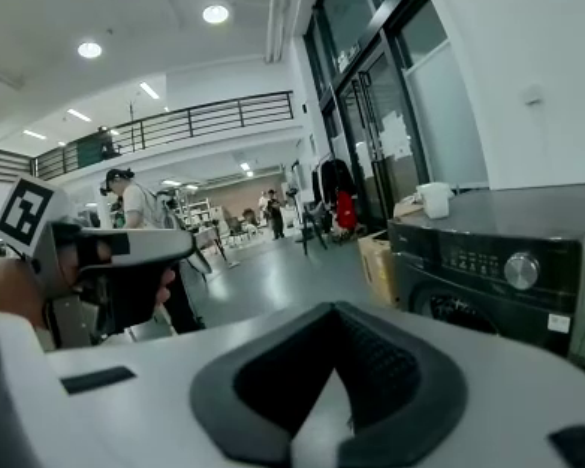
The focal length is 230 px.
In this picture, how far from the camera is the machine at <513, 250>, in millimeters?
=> 292 millimeters
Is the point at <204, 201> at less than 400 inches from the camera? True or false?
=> true
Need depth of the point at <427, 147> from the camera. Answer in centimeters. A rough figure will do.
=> 181 centimeters
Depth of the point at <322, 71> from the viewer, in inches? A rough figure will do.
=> 145 inches
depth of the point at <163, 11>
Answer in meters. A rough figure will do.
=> 2.90 meters
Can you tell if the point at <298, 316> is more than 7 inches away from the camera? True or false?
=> false
